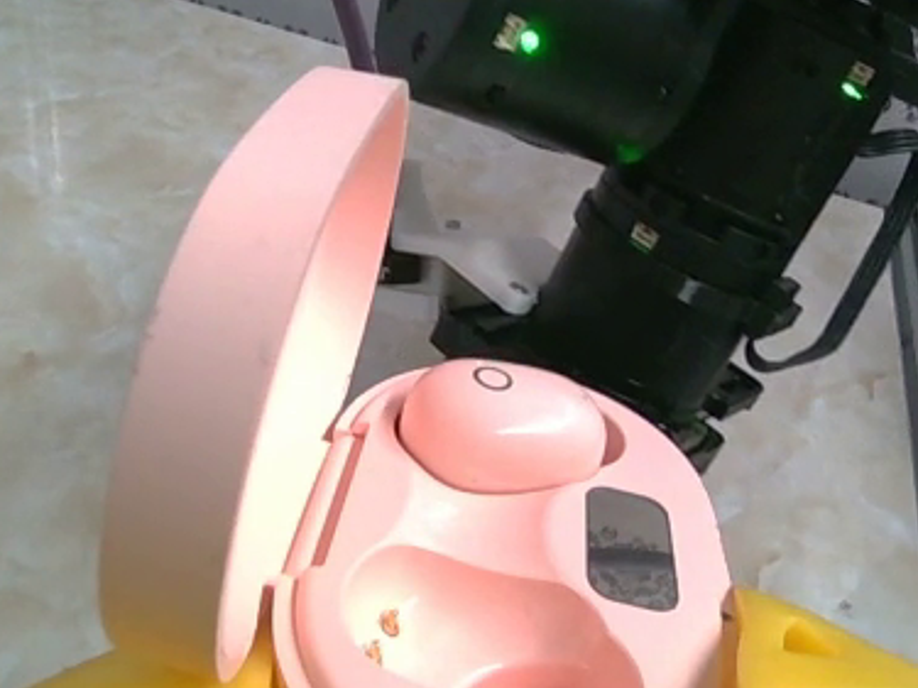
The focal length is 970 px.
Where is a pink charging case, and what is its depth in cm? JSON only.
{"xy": [476, 554], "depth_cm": 8.5}
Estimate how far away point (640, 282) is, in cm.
24.7
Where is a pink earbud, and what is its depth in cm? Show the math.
Location: (488, 424)
Opposite edges: (399, 419), (607, 438)
Size in pixels = √((607 − 399)² + (438 − 419)²) = 209 px
Physical size ≈ 2.1 cm
Depth = focal length × physical size ÷ size in pixels = 970 × 2.1 ÷ 209 = 9.7 cm
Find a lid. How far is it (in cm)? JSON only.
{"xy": [253, 334], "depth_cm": 6.7}
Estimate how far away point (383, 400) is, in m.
0.102
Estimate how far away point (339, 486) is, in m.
0.089
